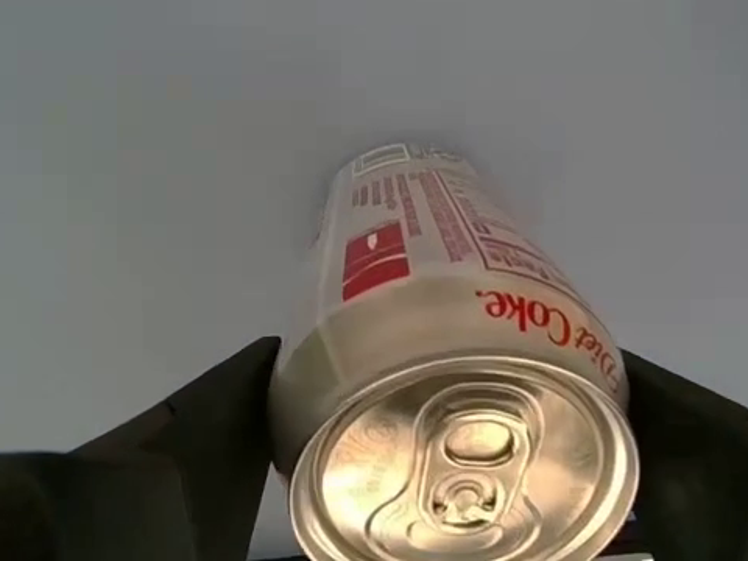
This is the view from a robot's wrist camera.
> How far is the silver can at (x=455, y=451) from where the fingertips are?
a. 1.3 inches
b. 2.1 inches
a
